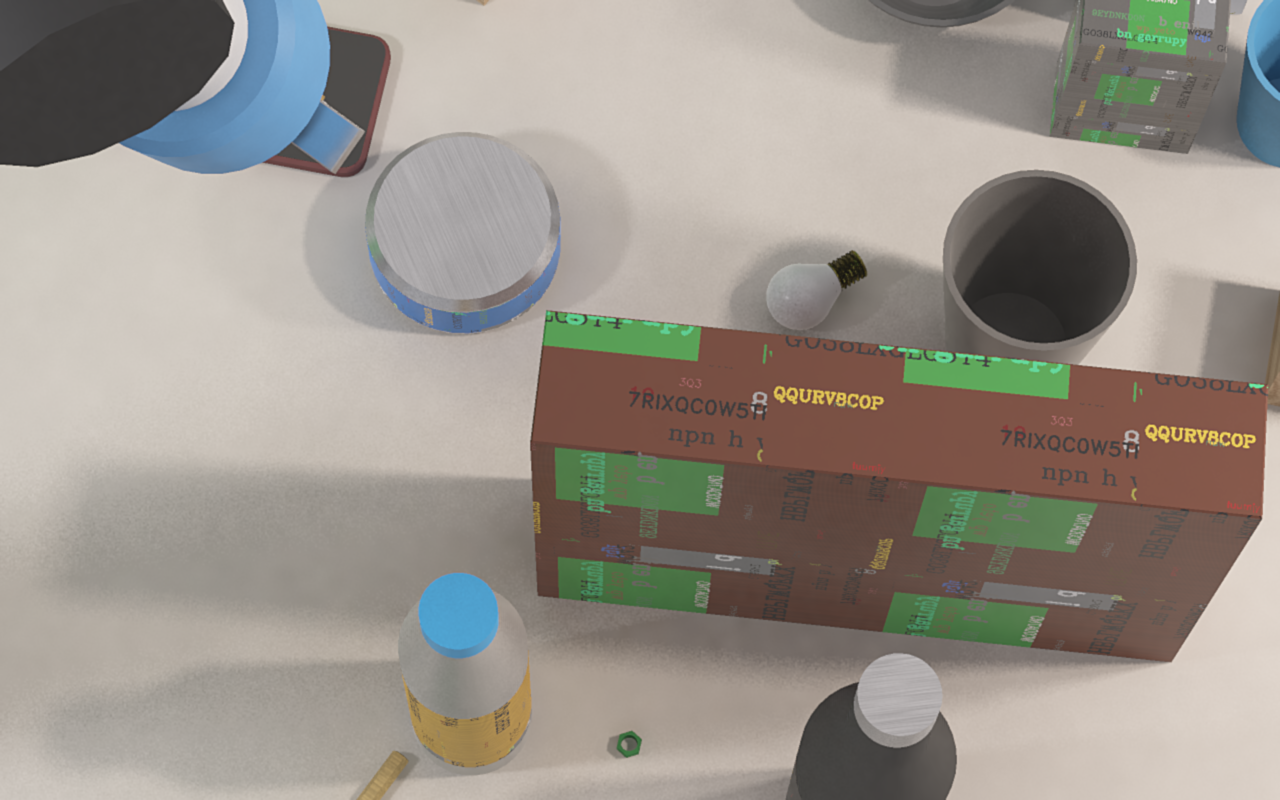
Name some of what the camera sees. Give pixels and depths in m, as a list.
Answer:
- box (1139, 71): 1.421 m

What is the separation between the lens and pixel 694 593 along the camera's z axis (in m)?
1.39

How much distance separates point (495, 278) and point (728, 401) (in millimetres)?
225

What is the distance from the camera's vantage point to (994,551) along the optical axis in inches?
50.87

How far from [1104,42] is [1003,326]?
5.37 inches

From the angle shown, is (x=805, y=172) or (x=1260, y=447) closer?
(x=1260, y=447)

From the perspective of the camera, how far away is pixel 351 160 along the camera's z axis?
4.844 feet

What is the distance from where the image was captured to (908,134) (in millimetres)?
1494

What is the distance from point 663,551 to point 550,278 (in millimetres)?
172

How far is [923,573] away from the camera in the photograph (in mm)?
1329

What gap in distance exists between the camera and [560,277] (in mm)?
1468

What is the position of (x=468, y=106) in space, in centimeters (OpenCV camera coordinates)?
(-7.7, -13.3, 149.5)

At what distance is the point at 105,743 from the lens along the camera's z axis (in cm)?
139.4

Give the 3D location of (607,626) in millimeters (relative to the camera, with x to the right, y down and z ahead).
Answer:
(-14, 97, 1414)

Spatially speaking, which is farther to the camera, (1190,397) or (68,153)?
(1190,397)

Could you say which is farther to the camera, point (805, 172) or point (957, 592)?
point (805, 172)

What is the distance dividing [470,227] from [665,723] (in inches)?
9.09

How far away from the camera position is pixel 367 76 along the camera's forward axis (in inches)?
58.68
